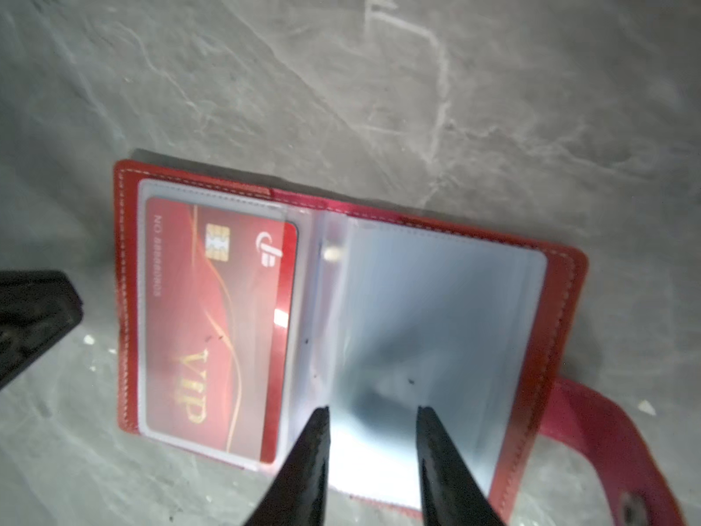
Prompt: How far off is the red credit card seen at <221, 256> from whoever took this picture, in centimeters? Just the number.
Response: 10.4

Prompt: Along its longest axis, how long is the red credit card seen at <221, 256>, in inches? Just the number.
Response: 3.6

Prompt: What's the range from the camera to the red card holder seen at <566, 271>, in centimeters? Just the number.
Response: 9.2

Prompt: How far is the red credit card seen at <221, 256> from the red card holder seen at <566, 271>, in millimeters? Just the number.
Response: 113

